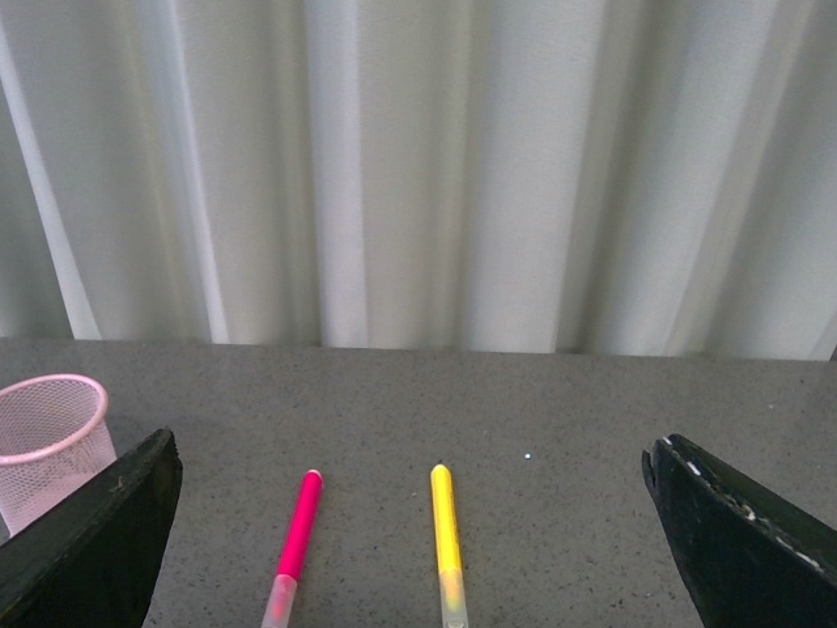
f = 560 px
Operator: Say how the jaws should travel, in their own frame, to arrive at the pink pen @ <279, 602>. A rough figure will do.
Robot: 6 centimeters left / 26 centimeters down / 14 centimeters forward
